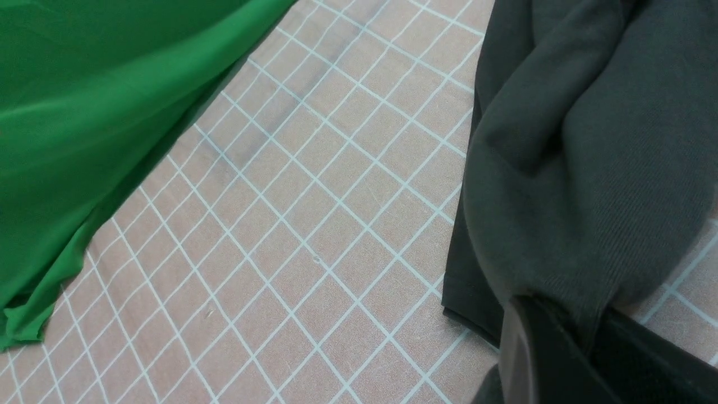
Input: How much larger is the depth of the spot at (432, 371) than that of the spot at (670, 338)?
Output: 5.4 cm
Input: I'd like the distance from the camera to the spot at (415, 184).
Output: 41.8 cm
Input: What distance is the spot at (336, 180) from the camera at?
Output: 45.6 cm
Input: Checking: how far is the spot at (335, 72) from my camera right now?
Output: 50.9 cm
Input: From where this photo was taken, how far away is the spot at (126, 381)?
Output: 47.5 cm
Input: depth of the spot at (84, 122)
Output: 51.2 cm
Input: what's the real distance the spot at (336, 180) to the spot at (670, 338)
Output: 27.6 cm
